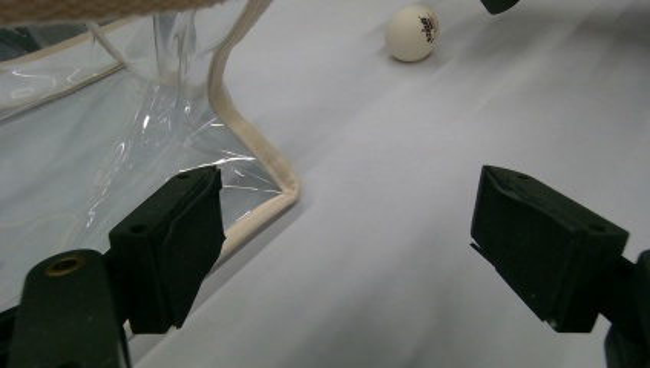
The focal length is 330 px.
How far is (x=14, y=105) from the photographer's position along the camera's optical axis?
269 mm

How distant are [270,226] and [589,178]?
163 millimetres

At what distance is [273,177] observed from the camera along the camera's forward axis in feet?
0.555

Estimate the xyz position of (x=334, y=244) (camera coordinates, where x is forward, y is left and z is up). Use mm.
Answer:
(155, -5, -28)

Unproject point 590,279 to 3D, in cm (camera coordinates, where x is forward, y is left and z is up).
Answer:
(6.7, -5.4, -1.9)

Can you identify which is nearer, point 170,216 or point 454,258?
point 170,216

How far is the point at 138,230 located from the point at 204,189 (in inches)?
0.90

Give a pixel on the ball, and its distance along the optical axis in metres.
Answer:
(413,31), 0.238 metres

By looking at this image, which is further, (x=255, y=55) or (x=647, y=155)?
(x=255, y=55)

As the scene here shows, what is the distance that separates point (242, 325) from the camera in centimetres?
13.3

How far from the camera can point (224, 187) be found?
0.185 metres

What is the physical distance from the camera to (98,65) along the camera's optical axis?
1.008ft

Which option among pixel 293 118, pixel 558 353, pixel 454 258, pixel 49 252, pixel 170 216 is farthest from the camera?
pixel 293 118

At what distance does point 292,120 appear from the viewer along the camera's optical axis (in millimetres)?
223

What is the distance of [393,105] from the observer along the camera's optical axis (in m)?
0.226

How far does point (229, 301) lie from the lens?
0.140m

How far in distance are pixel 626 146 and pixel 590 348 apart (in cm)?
12.4

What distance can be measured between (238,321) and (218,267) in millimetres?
28
